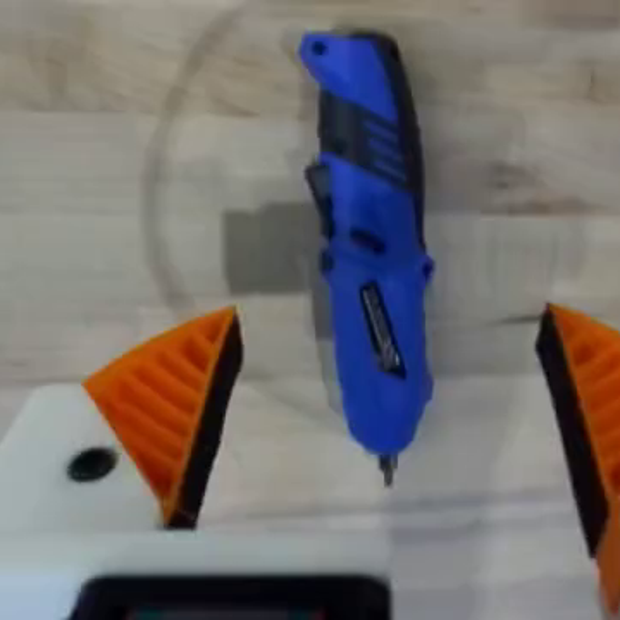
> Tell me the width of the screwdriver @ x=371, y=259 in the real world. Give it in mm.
Close to 49 millimetres.
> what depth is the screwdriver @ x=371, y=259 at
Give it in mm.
Maybe 286 millimetres.
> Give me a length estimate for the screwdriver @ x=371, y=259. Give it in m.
It comes to about 0.215 metres.
